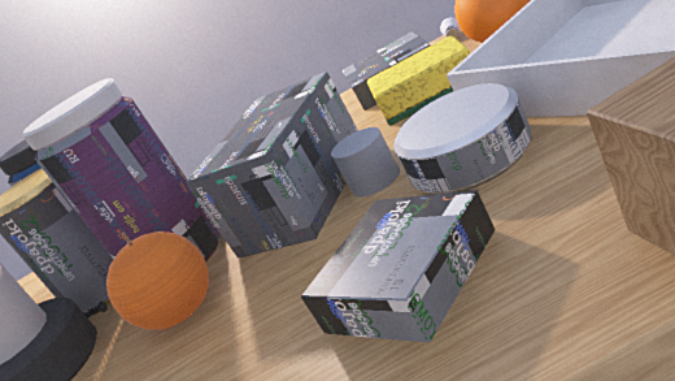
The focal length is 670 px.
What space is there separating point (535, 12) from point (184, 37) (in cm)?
49.7

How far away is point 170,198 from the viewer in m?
0.494

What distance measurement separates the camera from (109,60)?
2.866 feet

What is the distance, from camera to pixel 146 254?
1.398 ft

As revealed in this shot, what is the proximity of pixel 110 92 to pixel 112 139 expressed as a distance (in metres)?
0.035

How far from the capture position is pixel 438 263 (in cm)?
32.4

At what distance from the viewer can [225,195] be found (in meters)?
0.463

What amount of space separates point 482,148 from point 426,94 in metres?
0.169

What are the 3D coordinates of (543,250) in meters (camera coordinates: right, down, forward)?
(0.102, 0.030, 0.333)

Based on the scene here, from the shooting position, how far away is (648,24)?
1.595 ft

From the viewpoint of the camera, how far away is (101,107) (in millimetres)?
464

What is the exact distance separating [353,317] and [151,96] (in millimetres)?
648

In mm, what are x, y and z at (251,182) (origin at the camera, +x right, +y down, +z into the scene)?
(-58, -5, 449)

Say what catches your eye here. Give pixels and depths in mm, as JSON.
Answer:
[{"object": "cylinder", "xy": [365, 161], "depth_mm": 466}, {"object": "can", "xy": [464, 139], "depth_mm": 400}]

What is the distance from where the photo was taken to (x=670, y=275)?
27.9 cm
